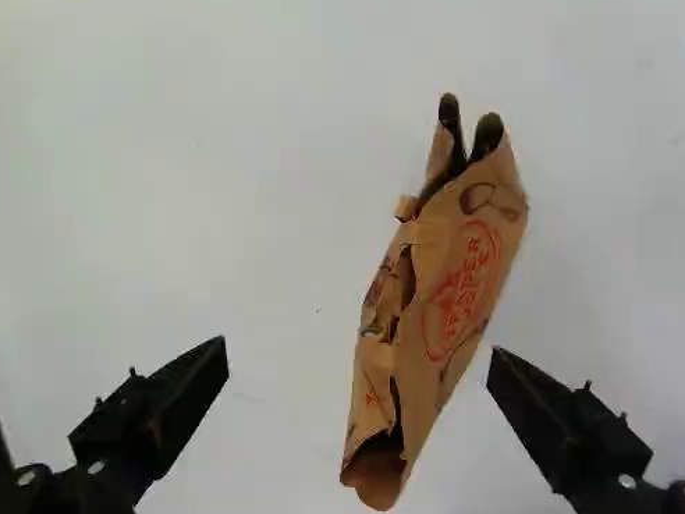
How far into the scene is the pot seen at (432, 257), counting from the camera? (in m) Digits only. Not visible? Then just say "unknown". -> unknown
Where in the image can you see the bag? Not visible? Then just say "unknown". -> (439, 308)
depth from camera for the point at (330, 39)
(in m) Digits only. -> 0.633
Distance, the point at (546, 174) to the point at (414, 371)? (in m) Digits only. -> 0.409
